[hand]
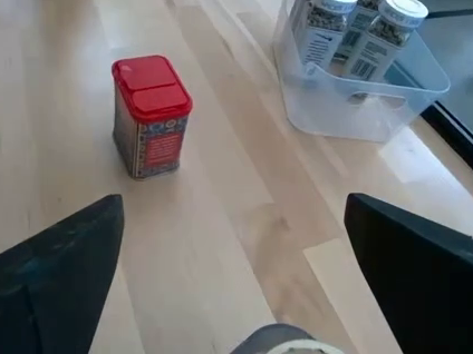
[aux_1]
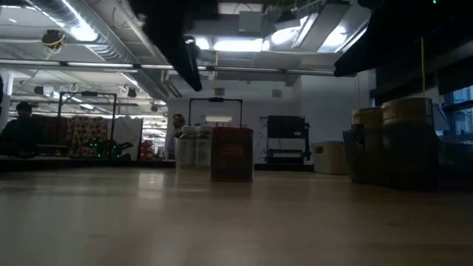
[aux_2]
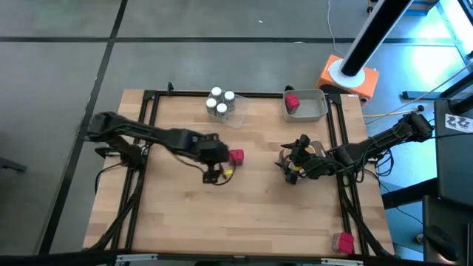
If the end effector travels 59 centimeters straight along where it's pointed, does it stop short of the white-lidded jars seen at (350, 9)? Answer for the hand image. nope
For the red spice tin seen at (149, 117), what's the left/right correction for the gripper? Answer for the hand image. 4.5 centimeters to the left
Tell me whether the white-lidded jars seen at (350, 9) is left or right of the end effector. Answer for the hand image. right
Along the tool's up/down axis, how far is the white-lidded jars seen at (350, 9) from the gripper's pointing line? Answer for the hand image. 6.6 centimeters up
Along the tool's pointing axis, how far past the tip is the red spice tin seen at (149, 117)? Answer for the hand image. roughly 15.4 centimeters
